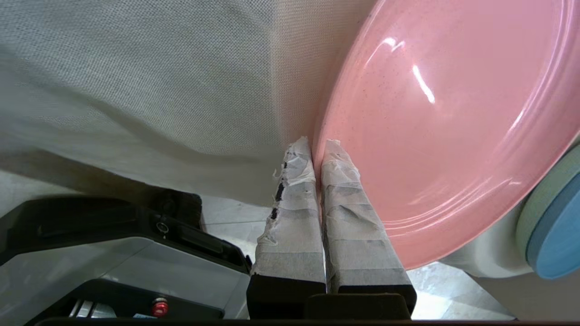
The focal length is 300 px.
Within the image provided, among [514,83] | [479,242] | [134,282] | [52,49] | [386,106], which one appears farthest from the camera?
[134,282]

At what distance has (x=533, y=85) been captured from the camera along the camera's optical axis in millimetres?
180

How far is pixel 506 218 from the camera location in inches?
11.33

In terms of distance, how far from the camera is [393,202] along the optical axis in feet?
0.592

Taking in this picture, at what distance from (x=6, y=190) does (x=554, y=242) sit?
32.74 inches

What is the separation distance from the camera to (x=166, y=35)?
10.5cm

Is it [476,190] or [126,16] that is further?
[476,190]

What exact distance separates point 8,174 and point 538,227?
78.5cm

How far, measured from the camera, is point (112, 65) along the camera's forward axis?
0.350ft

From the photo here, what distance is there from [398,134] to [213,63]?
10.1 cm

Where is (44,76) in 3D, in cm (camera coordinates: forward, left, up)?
(10.1, 8.6, 3.2)

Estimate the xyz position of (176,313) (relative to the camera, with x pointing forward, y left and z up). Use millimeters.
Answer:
(506, 199, -255)

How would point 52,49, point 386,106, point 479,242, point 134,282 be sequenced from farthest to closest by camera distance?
point 134,282 → point 479,242 → point 386,106 → point 52,49

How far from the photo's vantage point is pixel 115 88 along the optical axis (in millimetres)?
112

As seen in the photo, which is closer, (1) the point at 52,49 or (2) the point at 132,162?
(1) the point at 52,49

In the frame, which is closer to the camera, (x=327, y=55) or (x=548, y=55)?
(x=327, y=55)

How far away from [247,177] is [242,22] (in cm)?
8.9

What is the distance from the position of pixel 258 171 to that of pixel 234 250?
0.447 metres

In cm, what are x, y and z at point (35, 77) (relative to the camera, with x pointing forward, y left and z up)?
(10.2, 8.9, 3.1)

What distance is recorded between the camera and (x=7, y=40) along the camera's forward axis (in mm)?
89

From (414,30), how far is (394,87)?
2.6 cm

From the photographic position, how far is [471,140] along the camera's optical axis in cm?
18.5

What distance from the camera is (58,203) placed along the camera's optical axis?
525mm
